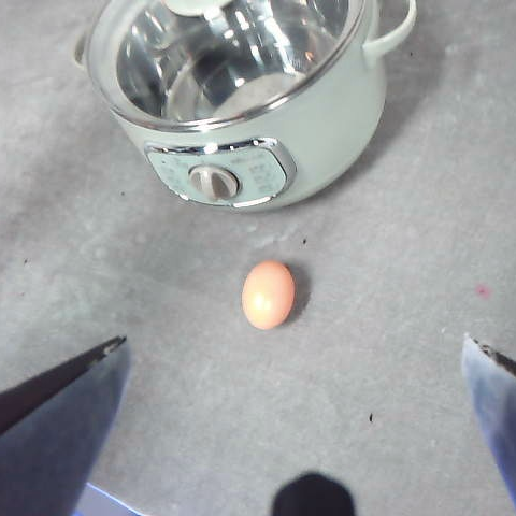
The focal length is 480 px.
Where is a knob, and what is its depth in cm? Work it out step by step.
Position in the image: (211, 180)
Opposite edges: (191, 182), (238, 182)
Apparent span = 238 - 191 = 47 px
Physical span ≈ 3.9 cm
Distance = focal length * physical span / apparent span = 480 * 3.9 / 47 = 39.8 cm
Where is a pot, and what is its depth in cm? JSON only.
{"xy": [263, 128], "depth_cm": 35.2}
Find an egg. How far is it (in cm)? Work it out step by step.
Position in the image: (269, 285)
Opposite edges: (268, 260), (268, 328)
Apparent span = 328 - 260 = 68 px
Physical span ≈ 5.7 cm
Distance = focal length * physical span / apparent span = 480 * 5.7 / 68 = 40.2 cm
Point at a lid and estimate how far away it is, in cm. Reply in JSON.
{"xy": [171, 70], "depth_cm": 46.5}
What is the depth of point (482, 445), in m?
0.341
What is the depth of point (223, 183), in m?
0.385
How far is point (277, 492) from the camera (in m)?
0.359
